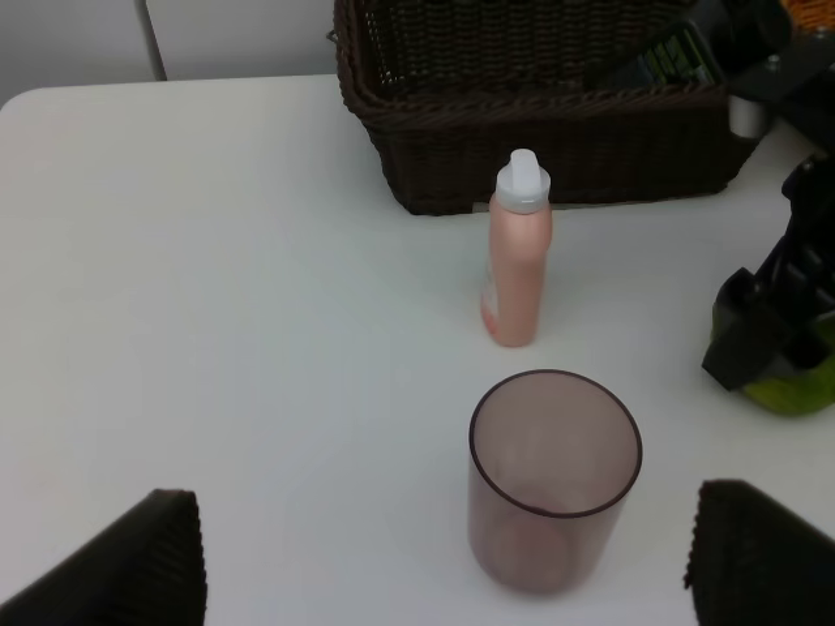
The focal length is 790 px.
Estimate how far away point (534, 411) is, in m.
0.36
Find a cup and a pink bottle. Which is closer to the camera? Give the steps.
Cup: pixel (555, 442), depth: about 36.9 cm
Pink bottle: pixel (519, 209), depth: about 40.7 cm
Comparison: 36.9 < 40.7
Answer: cup
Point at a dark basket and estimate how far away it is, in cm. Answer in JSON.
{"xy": [453, 84], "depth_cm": 62.4}
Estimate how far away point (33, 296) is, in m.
0.49
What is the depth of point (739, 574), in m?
0.11
